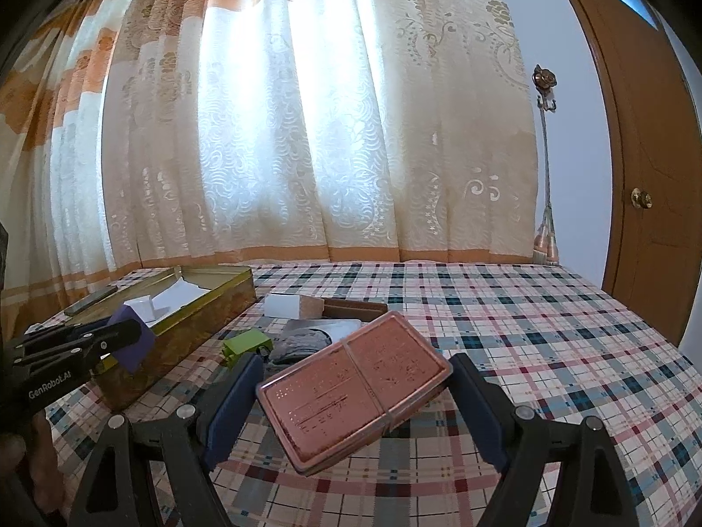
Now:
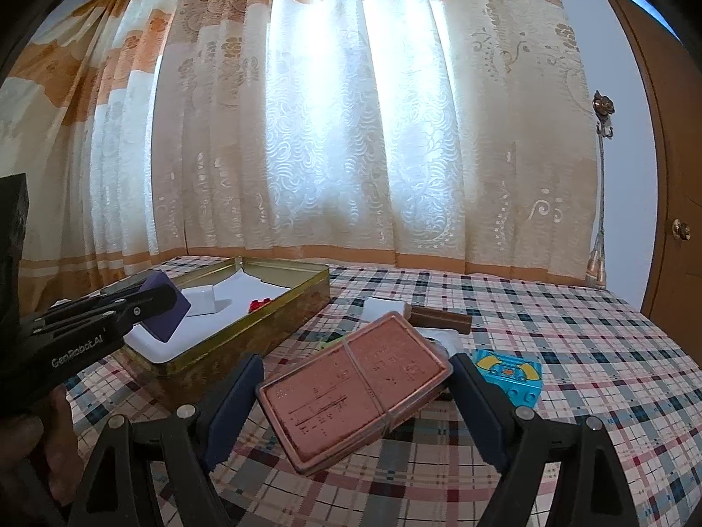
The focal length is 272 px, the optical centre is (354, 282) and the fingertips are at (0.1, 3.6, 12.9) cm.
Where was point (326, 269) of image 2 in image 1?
[247, 270]
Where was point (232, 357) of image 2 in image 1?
[153, 357]
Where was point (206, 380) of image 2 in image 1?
[132, 378]
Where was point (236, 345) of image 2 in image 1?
[157, 346]
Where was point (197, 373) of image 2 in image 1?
[123, 371]
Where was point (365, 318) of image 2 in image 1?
[281, 315]
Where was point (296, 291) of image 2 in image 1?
[213, 294]
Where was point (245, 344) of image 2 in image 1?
[165, 345]
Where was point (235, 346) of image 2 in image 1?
[156, 347]
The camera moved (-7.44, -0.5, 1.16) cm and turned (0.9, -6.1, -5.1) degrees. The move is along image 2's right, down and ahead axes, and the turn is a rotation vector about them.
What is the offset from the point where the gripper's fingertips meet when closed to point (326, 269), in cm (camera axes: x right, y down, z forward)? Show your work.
Same point in image 1: (247, 270)
Lens distortion: too large to triangulate
Depth ≈ 37.6 cm
Right of the camera = (x − centre x) × depth ÷ focal length = (326 − 354) × 37.6 ÷ 272 = -3.9 cm
Down from the camera = (y − centre y) × depth ÷ focal length = (269 − 282) × 37.6 ÷ 272 = -1.8 cm
From the fingertips = (right, down, depth) − fingertips = (-3.9, -1.8, 37.6) − (0.1, 3.6, 12.9) = (-4.0, -5.4, 24.7) cm
Between the fingers? no
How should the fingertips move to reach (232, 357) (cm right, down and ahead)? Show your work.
Same point in image 1: (153, 357)
Lens distortion: too large to triangulate
Depth ≈ 21.8 cm
Right of the camera ≈ -10.8 cm
Down from the camera ≈ 6.7 cm
From the fingertips = (right, down, depth) − fingertips = (-10.8, 6.7, 21.8) − (0.1, 3.6, 12.9) = (-10.9, 3.1, 8.9) cm
Between the fingers? no
